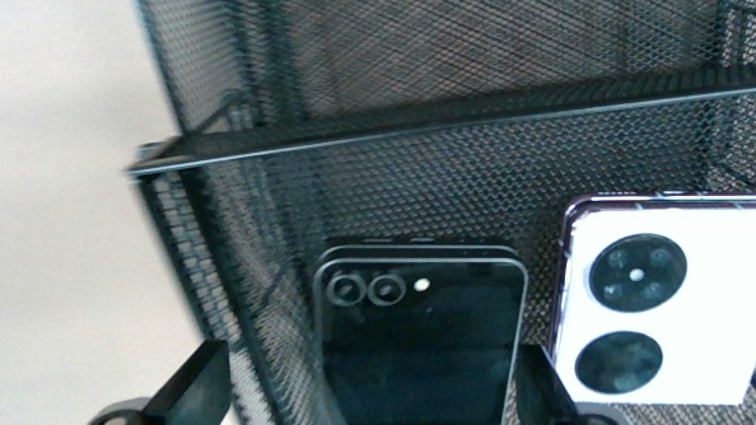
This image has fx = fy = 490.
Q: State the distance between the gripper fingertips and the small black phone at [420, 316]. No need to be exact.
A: approx. 2 centimetres
